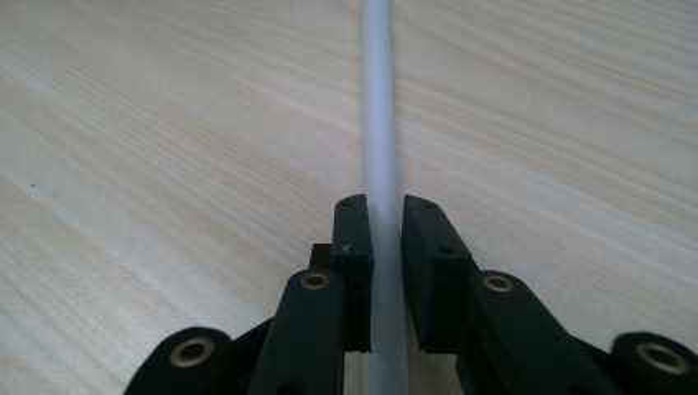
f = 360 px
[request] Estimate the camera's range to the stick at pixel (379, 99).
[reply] Approximately 5.3 inches.
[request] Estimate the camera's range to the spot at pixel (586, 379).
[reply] Approximately 1.8 inches.
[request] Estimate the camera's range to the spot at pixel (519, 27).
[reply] Approximately 6.3 inches.
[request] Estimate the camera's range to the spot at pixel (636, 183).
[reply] Approximately 4.9 inches.
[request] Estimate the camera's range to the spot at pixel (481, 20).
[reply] Approximately 6.3 inches.
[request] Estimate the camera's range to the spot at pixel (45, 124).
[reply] Approximately 5.5 inches.
